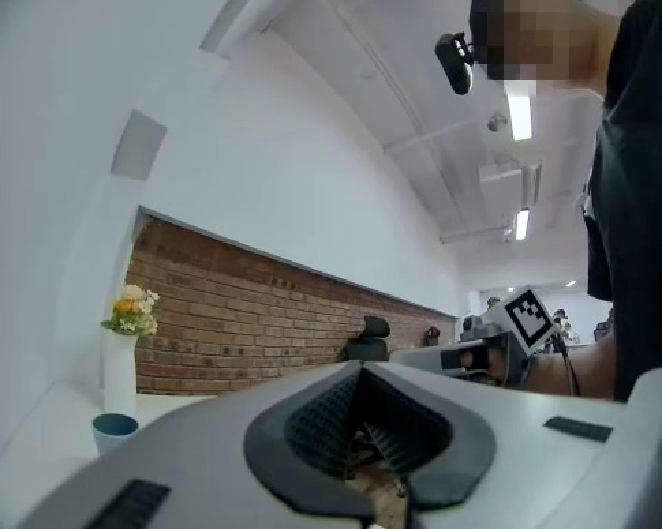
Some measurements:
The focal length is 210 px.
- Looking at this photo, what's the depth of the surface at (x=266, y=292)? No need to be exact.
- The depth is 1.1 metres.
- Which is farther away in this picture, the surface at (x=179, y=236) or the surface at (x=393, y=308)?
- the surface at (x=393, y=308)
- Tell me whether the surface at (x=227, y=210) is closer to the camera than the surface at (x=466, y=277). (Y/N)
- Y
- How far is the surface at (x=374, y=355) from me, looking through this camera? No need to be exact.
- The camera is 1.5 metres from the surface at (x=374, y=355).
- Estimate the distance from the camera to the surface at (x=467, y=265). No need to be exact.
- It's roughly 4.1 metres from the lens.
